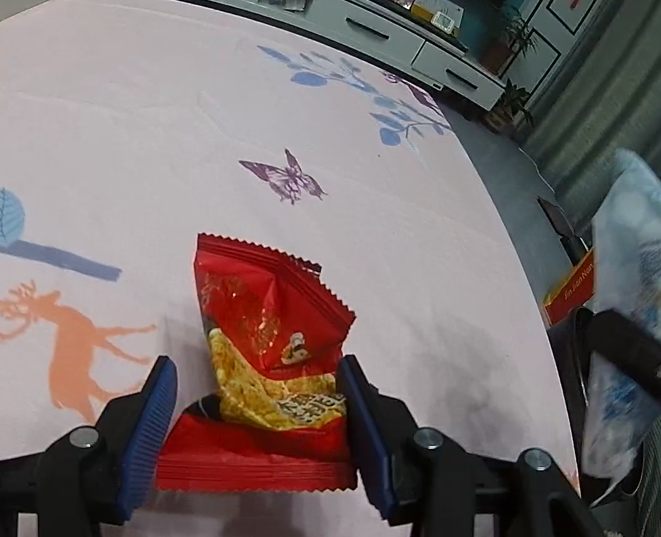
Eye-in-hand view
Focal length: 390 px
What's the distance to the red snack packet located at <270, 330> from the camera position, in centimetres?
Roughly 11.5 cm.
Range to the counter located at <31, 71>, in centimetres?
I'd estimate 21.4 cm.
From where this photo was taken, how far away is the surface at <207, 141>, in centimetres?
25.0 cm, roughly.
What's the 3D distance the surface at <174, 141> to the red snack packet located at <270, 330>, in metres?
That's roughly 0.181 m.
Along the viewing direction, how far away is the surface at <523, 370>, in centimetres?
Estimated at 27.1 cm.
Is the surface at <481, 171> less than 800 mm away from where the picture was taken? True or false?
false
